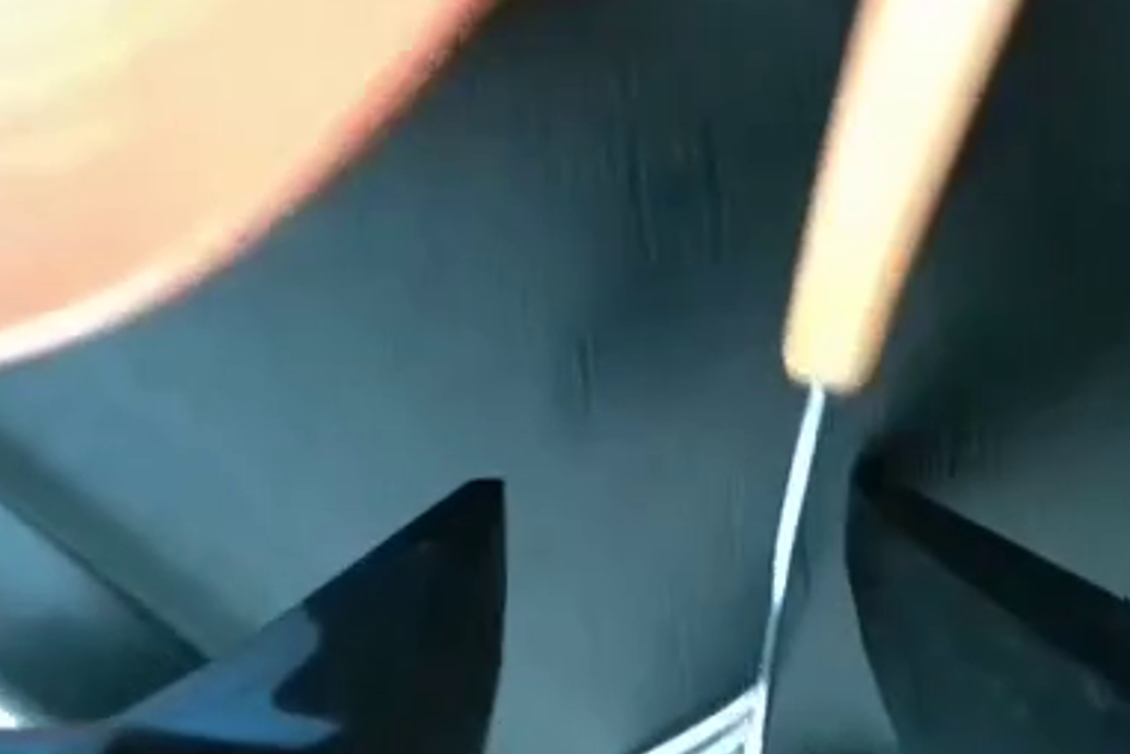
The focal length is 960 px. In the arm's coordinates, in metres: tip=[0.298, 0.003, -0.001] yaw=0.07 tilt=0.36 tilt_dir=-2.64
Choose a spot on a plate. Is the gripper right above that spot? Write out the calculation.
Plate: pixel (43, 84)
Going straight down, the gripper lands at: (713, 489)
Error right in the picture: about -0.076 m
Error up in the picture: about 0.045 m
Picture right, in the arm's axes = (cos(yaw), sin(yaw)) = (cos(0.07), sin(0.07)) = (0.998, 0.070)
Picture up, in the arm's axes = (-sin(yaw), cos(yaw)) = (-0.070, 0.998)
Move = error right * picture right + error up * picture up = -0.076 * (0.998, 0.070) + 0.045 * (-0.070, 0.998) = (-0.079, 0.040) m
Goal = tip + move = (0.298, 0.003) + (-0.079, 0.040) = (0.219, 0.043) m
Distance to move = sqrt((-0.079)^2 + 0.040^2) = 0.089 m
Lined up (within 0.02 m)? 0.089 >= 0.02, so no
